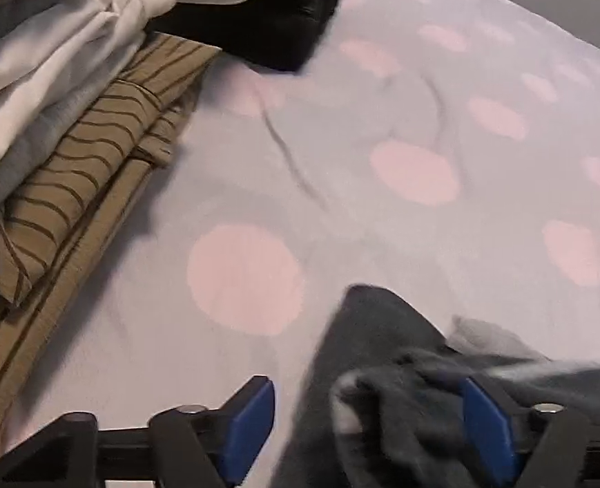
Where in the image do you see the olive-tan shirt, and how far from the camera (in meters)?

[23, 258], 0.18 meters

Give a pixel on the bedspread, and its distance along the optical axis in meters.

[507, 189], 0.41 meters

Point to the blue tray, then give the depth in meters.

No blue tray visible

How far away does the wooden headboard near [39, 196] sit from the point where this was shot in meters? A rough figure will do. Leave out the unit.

No wooden headboard visible

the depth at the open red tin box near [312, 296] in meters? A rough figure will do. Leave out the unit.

No open red tin box in this image

